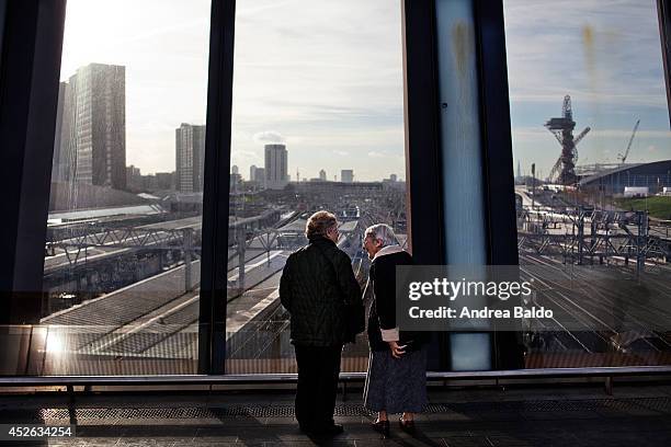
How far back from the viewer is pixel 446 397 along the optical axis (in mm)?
3955

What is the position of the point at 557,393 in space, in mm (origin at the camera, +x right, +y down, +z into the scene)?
(1472, 1130, 4016)

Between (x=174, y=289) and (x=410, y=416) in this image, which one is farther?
(x=174, y=289)

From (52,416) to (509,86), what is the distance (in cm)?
369

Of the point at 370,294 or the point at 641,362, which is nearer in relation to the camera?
the point at 370,294

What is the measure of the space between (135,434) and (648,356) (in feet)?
11.2

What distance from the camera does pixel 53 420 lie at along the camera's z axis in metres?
3.53

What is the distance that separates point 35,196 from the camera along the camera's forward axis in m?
4.14

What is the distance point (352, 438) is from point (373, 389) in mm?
282

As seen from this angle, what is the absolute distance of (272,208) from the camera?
14.0 ft

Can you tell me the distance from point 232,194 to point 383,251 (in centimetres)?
140

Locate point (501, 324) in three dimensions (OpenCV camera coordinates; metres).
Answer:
(1.15, 0.71, 4.21)

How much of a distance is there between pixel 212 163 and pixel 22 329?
5.56 feet

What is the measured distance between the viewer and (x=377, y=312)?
3258mm

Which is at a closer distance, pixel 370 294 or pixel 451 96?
pixel 370 294

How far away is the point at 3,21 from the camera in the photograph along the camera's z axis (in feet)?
13.6

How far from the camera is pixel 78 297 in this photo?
4.15m

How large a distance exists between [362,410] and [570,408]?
128 cm

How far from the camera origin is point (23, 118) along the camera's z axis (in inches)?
163

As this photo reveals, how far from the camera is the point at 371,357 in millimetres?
3373

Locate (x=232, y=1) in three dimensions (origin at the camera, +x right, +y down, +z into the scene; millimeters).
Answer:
(-721, -1561, 4258)
